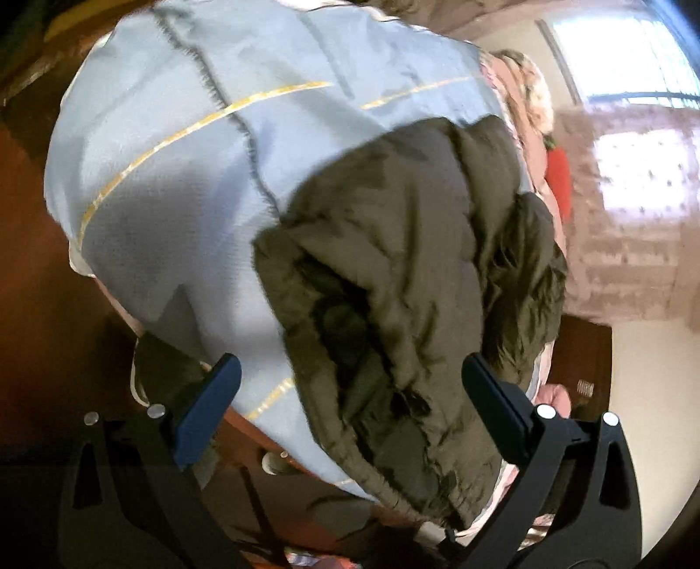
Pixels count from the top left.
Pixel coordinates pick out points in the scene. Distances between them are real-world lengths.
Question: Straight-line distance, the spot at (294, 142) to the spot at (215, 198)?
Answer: ~2.7 inches.

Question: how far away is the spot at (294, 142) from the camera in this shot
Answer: ~6.4 inches.

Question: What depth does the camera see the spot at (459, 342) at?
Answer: ~8.0 inches.

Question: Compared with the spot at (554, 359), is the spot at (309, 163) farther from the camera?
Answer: No.

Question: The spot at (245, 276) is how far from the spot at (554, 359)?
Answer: ~86.6 inches.

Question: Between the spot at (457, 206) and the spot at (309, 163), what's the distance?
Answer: ~4.5 inches.

